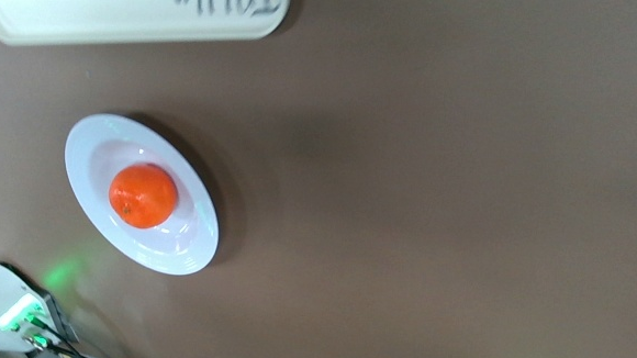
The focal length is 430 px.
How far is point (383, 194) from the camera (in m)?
0.40
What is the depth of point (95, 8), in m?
0.41
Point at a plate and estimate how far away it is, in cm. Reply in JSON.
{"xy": [89, 154], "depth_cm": 50.4}
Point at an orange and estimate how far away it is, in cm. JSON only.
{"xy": [143, 196], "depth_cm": 47.0}
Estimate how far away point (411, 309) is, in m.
0.47
